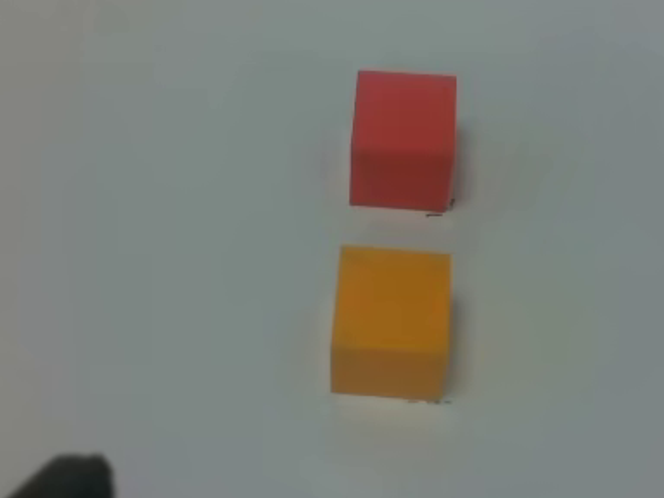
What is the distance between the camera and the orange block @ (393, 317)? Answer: 36.7 cm.
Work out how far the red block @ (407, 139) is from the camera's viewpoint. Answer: The camera is 40.8 cm from the red block @ (407, 139).
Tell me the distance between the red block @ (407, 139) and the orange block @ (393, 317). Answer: Around 7.9 cm, point to point.
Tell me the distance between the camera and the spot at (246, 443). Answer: 38.4 cm.
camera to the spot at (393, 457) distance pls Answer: Somewhere near 38.2 cm.
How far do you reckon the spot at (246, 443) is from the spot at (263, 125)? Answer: ~14.8 cm
